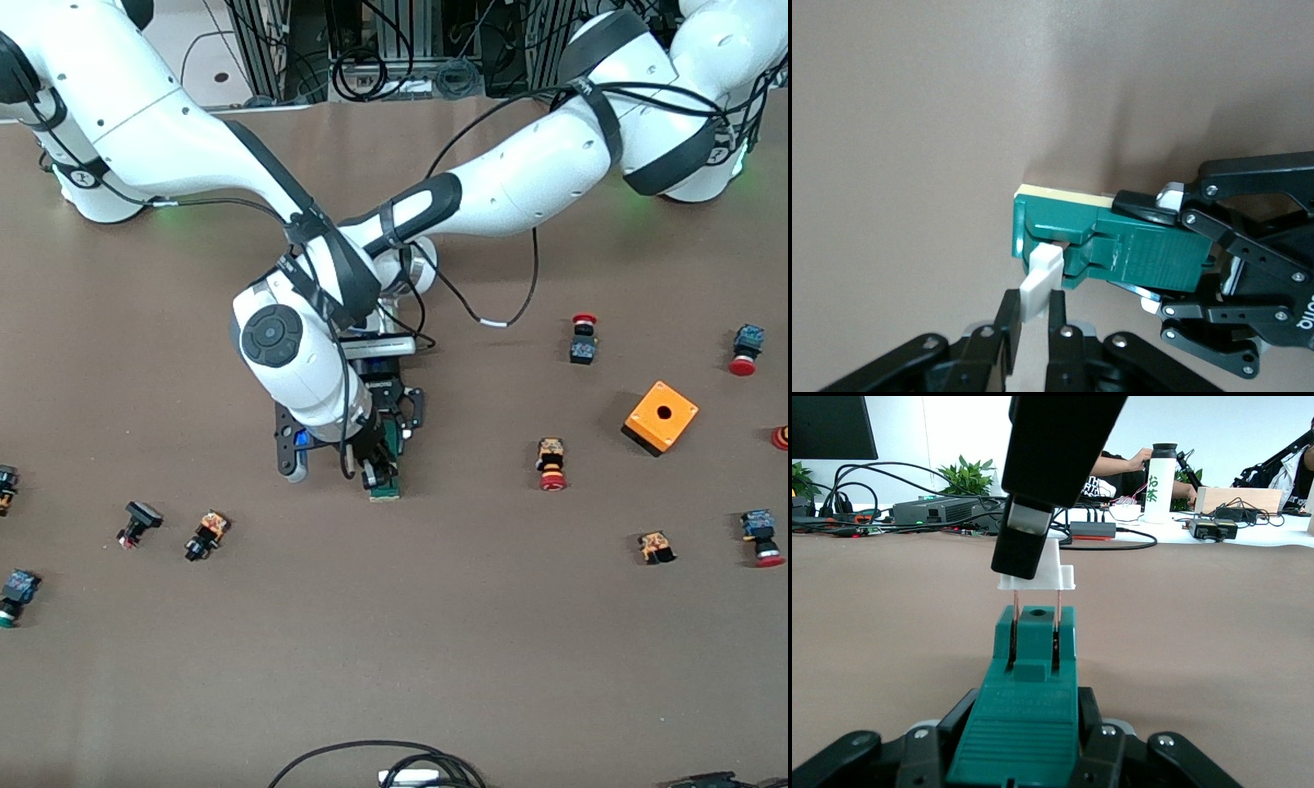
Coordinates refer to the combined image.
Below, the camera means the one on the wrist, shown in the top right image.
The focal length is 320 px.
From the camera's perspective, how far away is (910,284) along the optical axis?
0.264 m

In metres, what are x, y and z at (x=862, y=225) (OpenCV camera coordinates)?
(-0.152, 0.022, 0.247)

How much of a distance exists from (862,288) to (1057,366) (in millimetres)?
253

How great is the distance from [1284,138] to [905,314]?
1.029 ft

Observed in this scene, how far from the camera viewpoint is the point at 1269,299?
0.551ft

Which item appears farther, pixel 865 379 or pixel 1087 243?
pixel 1087 243

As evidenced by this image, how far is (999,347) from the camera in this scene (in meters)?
0.111

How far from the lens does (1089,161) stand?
0.647ft

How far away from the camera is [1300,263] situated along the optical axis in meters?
0.153

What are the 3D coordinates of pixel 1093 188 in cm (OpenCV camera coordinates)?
(2.5, -0.6, 20.4)

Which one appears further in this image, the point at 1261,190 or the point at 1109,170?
the point at 1109,170

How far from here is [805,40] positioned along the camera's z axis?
198 mm

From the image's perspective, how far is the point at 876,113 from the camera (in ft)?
0.684

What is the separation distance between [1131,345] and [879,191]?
0.680 ft

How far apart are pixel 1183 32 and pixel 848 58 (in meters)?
0.200

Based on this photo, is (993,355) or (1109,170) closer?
(993,355)

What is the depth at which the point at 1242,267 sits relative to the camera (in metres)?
0.168
